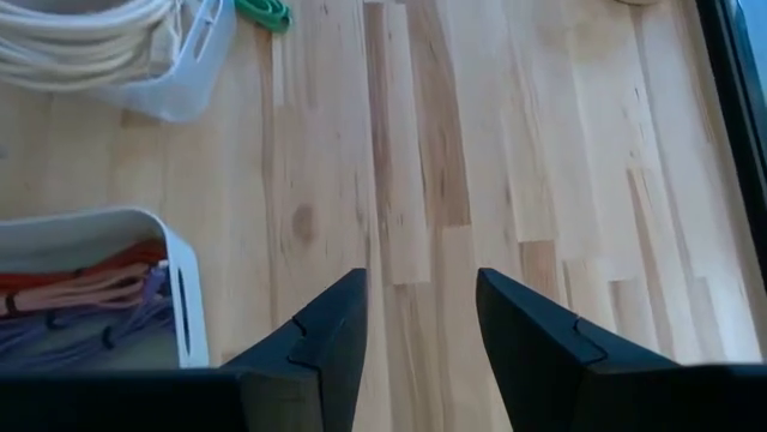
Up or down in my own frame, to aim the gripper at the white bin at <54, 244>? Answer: For pointing at the white bin at <54, 244>, the required vertical shift in the gripper's frame is down.
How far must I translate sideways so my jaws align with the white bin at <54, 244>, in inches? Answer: 9.8 inches to the left to line up with the white bin at <54, 244>.
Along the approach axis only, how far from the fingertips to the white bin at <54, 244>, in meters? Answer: I'd say 0.151 meters.
